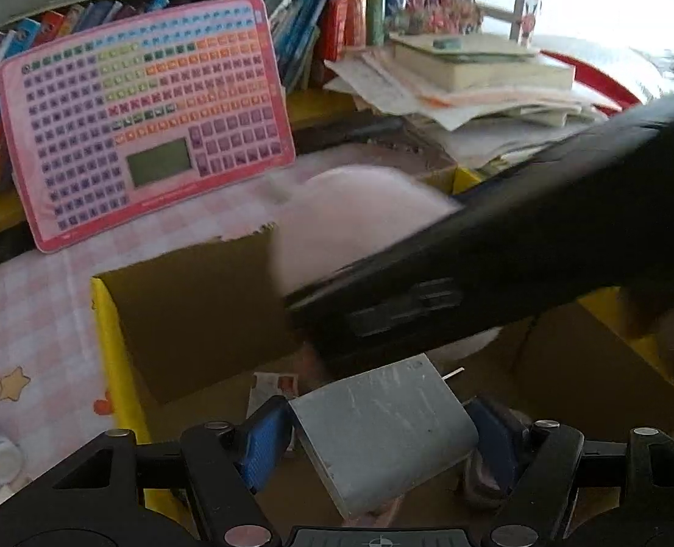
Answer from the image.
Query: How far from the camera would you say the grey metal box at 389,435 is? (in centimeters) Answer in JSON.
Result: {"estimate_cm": 12.6}
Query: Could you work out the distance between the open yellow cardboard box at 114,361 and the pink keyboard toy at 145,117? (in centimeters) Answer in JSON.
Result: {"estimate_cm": 35.8}
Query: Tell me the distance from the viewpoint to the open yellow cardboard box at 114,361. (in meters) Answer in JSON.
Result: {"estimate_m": 0.179}
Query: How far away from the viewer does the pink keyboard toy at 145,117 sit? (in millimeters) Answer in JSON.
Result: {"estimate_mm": 447}
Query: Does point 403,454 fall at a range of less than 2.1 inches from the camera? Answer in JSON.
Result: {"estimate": false}
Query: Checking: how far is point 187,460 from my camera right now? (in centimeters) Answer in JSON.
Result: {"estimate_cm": 8.3}
